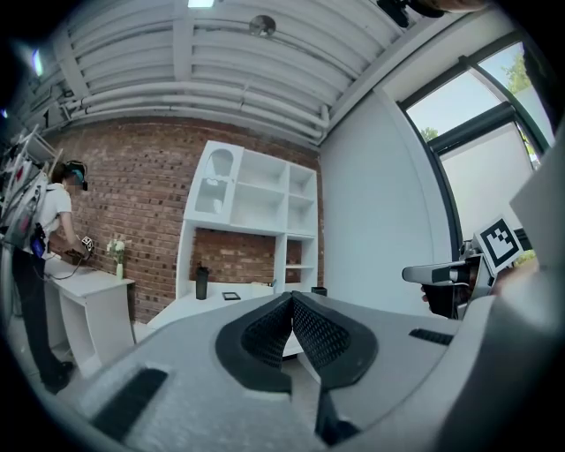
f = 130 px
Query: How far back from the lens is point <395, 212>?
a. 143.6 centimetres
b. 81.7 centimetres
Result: b. 81.7 centimetres
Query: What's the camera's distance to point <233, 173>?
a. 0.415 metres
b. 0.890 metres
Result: b. 0.890 metres
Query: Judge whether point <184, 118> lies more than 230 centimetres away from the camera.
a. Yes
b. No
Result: b. No
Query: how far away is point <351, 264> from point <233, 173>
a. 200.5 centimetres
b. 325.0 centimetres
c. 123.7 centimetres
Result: c. 123.7 centimetres
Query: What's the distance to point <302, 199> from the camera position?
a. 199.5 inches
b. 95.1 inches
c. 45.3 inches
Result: c. 45.3 inches
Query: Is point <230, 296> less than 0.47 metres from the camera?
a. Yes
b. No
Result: b. No
